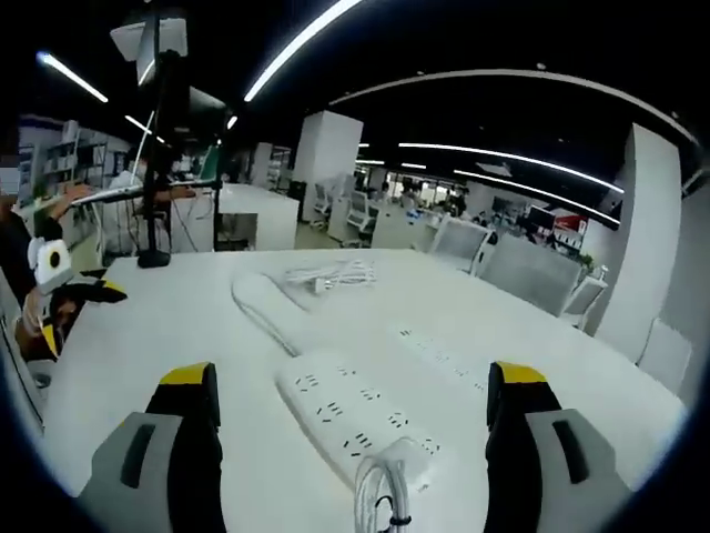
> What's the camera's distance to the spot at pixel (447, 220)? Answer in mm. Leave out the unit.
1595
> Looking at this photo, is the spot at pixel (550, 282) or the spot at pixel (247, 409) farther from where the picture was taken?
spot at pixel (550, 282)
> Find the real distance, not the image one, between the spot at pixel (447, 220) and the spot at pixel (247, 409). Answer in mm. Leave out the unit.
1678
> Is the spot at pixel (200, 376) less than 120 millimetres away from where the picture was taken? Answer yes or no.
Yes.
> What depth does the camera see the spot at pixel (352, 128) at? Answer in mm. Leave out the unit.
4522
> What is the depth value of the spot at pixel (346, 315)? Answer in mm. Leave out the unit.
427
